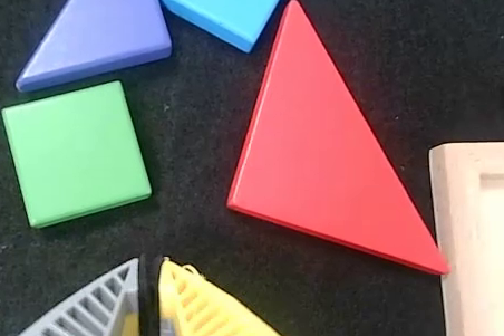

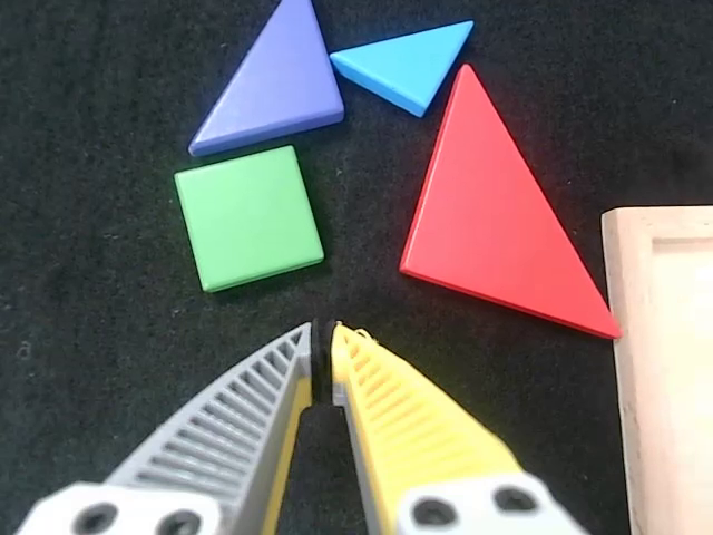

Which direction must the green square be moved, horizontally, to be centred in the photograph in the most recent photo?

Right.

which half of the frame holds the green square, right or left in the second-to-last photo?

Left.

